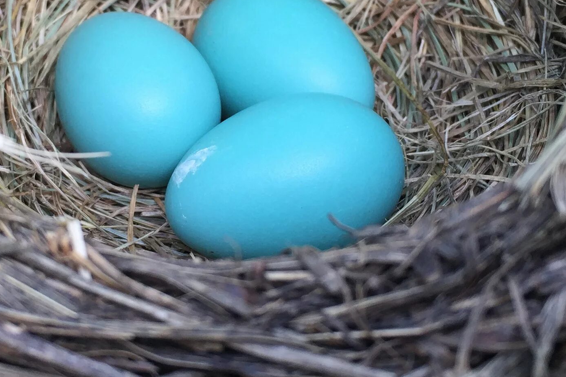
object length the turquoise egg at x=286, y=178: 0.028 m
the turquoise egg at x=286, y=178 aperture needed: 0.017 m
depth to the turquoise egg at x=286, y=178: 0.131 m
